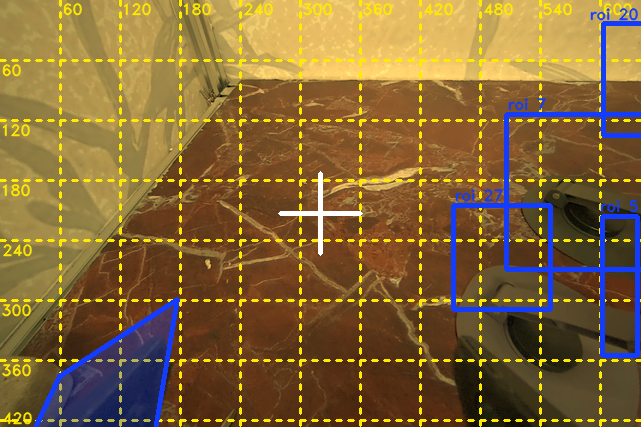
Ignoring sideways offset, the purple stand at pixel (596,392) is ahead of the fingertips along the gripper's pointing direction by 23 mm.
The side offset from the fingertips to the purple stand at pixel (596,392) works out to 143 mm right.
